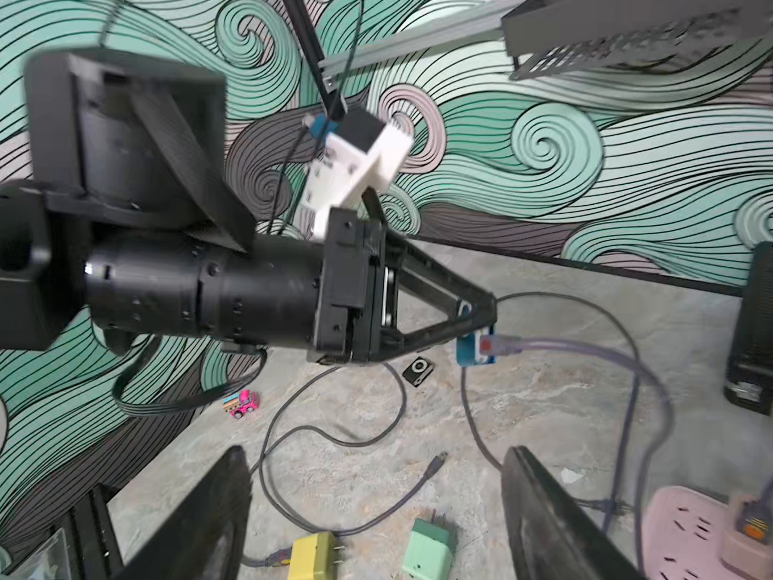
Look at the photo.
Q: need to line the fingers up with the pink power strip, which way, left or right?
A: Right
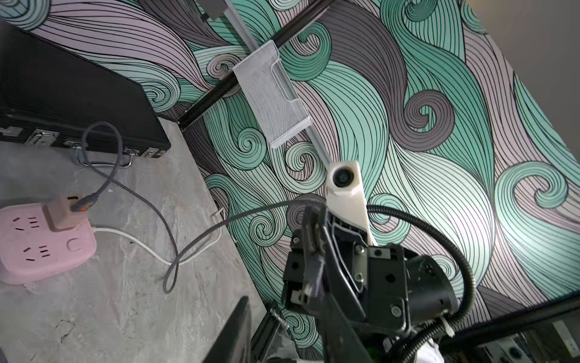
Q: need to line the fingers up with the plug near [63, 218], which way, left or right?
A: Left
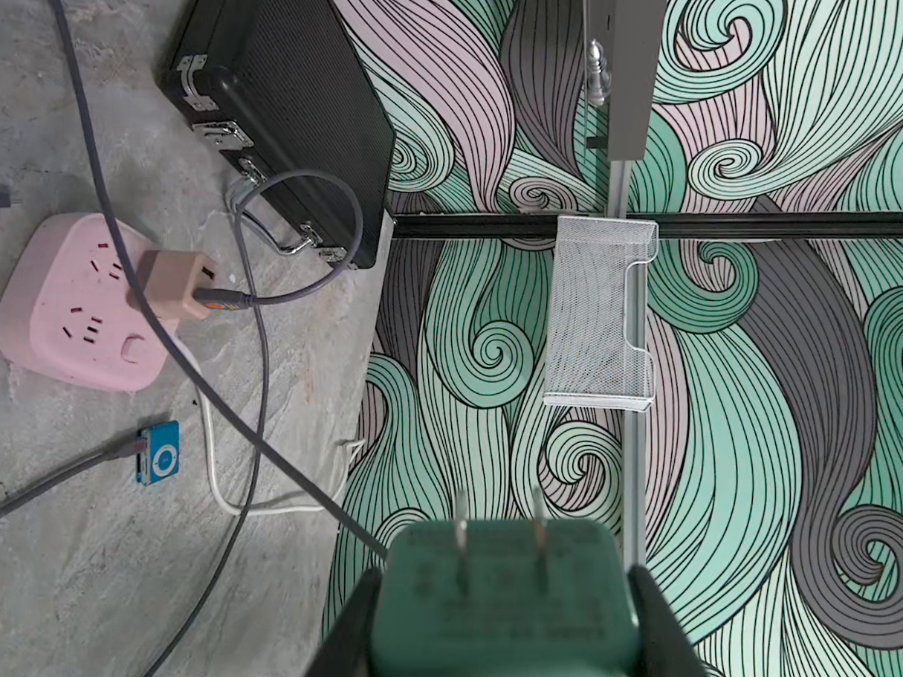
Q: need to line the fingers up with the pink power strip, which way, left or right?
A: Left
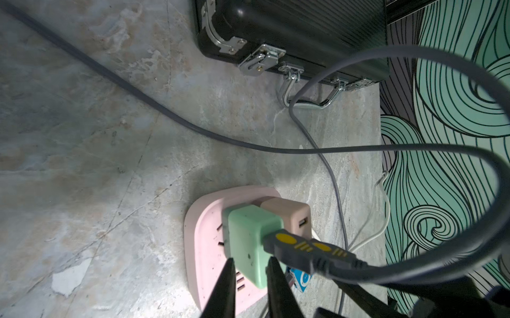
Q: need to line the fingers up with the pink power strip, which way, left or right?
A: Left
